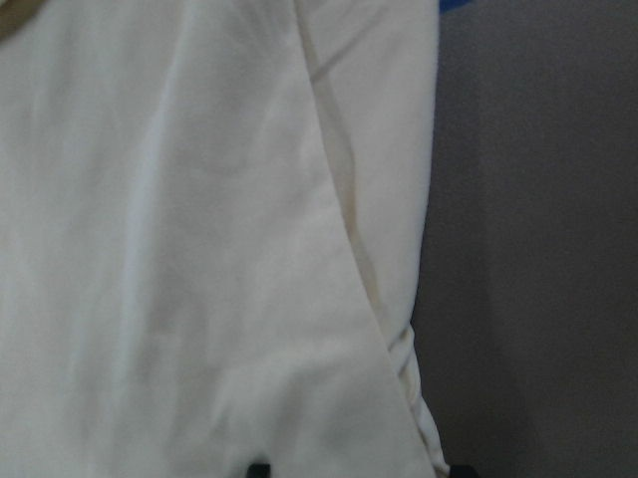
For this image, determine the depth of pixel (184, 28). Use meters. Approximately 0.158 meters.
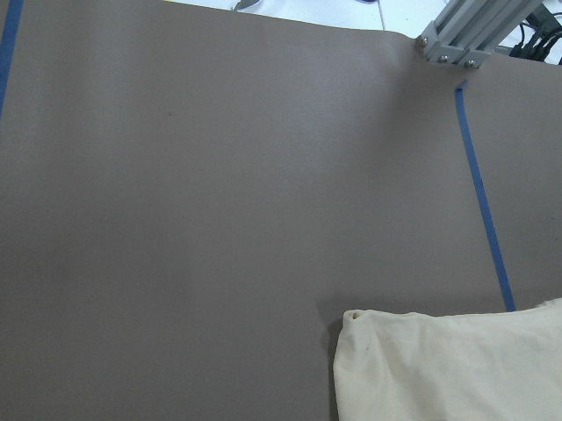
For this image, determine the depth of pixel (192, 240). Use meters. Approximately 0.285 meters.
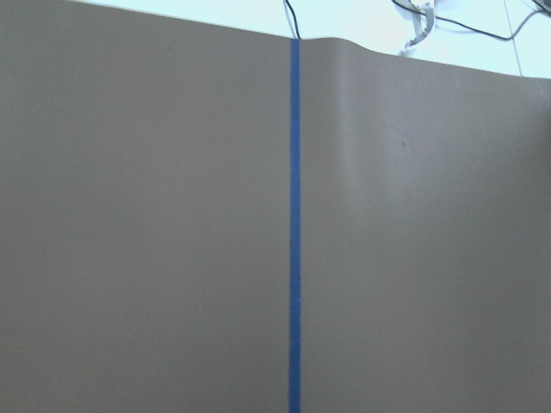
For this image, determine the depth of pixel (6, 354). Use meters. Approximately 0.292 meters.
